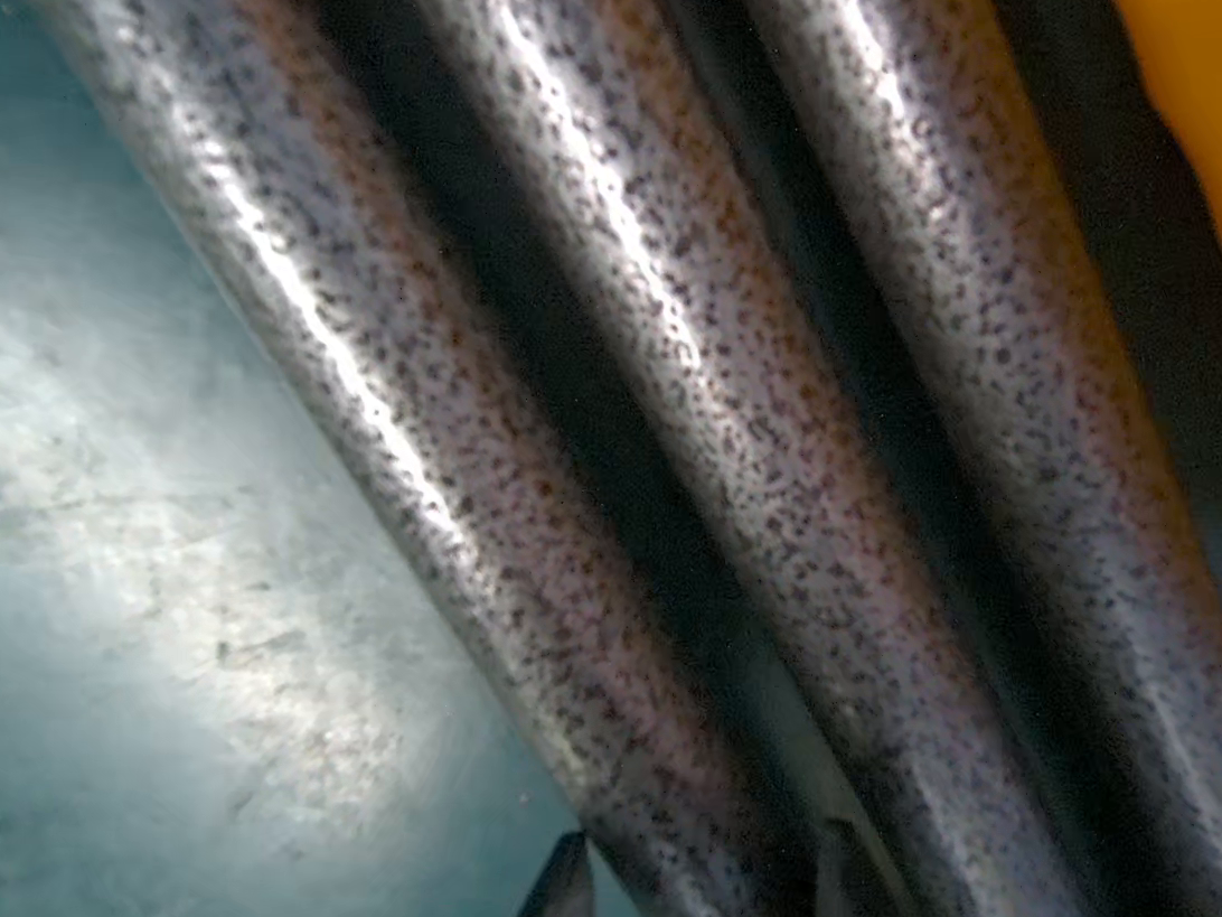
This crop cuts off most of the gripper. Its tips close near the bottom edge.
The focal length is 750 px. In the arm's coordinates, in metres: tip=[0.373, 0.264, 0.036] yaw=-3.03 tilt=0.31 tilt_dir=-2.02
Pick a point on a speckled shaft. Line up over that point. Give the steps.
Speckled shaft: at (429, 474)
Where the gripper would land: (727, 902)
Offset right in the image ~ -0.032 m
Offset up in the image ~ 0.052 m
Image right, in the arm's axes = (cos(yaw), sin(yaw)) = (cos(-3.03), sin(-3.03)) = (-0.994, -0.111)
Image up, in the arm's axes = (-sin(yaw), cos(yaw)) = (0.111, -0.994)
Move = offset right * image right + offset up * image up = -0.032 * (-0.994, -0.111) + 0.052 * (0.111, -0.994) = (0.038, -0.048) m
Target = tip + move = (0.373, 0.264) + (0.038, -0.048) = (0.411, 0.216) m
Length of the move = sqrt(0.038**2 + (-0.048)**2) = 0.061 m
Lined up before the move (within 0.02 m)? 0.061 >= 0.02, so no
